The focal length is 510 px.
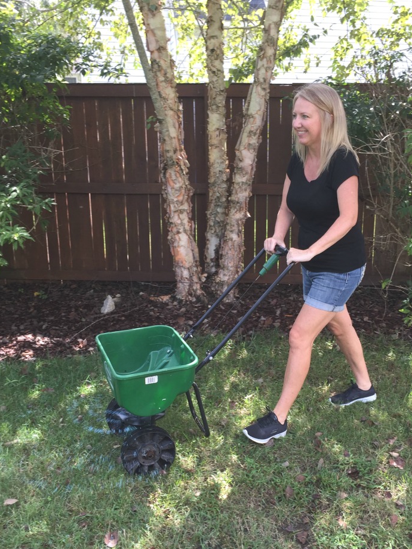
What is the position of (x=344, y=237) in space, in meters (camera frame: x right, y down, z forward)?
(0.81, -0.21, 3.01)

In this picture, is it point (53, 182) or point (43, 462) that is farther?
point (53, 182)

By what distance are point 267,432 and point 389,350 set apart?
5.89 feet

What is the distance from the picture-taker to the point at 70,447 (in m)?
3.14

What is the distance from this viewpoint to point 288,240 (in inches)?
241

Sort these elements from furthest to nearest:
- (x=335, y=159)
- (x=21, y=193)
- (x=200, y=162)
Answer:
(x=200, y=162) → (x=21, y=193) → (x=335, y=159)

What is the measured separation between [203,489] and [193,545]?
0.38 m

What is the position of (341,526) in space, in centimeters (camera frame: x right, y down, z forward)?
(68, 126, 255)

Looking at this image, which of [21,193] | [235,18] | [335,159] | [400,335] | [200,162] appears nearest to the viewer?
[335,159]

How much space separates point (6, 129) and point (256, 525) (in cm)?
432

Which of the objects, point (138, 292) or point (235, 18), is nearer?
point (138, 292)

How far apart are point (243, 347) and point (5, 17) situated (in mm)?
3728

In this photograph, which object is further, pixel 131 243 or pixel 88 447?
pixel 131 243

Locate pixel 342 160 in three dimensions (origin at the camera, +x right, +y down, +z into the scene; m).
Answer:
(0.74, -0.62, 2.81)

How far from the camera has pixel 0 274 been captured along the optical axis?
6131 mm

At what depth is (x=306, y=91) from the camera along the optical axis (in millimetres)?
2843

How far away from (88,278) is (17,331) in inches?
53.7

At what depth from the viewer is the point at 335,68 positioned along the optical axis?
20.4 ft

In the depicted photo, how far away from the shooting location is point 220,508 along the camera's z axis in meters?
2.66

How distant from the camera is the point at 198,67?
351 inches

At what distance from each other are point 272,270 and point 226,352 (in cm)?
190

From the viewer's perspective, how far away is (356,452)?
3.08 metres

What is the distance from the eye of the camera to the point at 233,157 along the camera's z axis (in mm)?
5763
